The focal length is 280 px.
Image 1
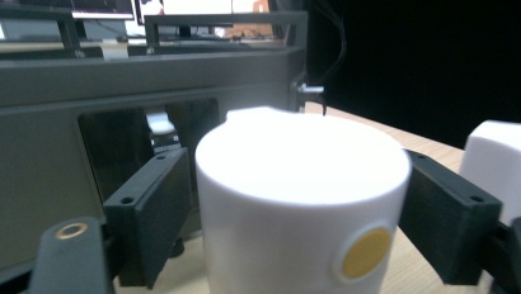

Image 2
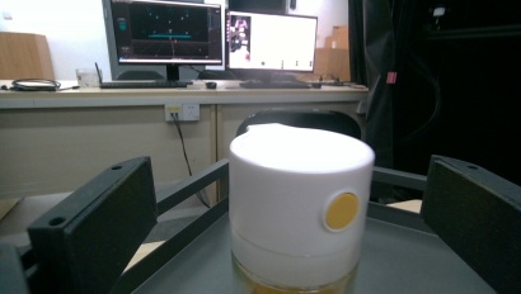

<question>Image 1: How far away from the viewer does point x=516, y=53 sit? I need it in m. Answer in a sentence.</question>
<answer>The distance from the camera to point x=516, y=53 is 0.94 metres.</answer>
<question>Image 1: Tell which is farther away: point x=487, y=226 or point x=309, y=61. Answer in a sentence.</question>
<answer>Of the pair point x=487, y=226 and point x=309, y=61, the one farther out is point x=309, y=61.</answer>
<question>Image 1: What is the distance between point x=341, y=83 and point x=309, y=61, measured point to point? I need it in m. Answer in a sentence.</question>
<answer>The straight-line distance between point x=341, y=83 and point x=309, y=61 is 0.24 metres.</answer>
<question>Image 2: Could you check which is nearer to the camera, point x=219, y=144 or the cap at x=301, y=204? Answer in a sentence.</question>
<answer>Between point x=219, y=144 and the cap at x=301, y=204, the one closer to the camera is the cap at x=301, y=204.</answer>
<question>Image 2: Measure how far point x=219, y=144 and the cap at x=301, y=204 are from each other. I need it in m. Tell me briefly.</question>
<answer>Straight-line distance, point x=219, y=144 to the cap at x=301, y=204: 1.45 metres.</answer>
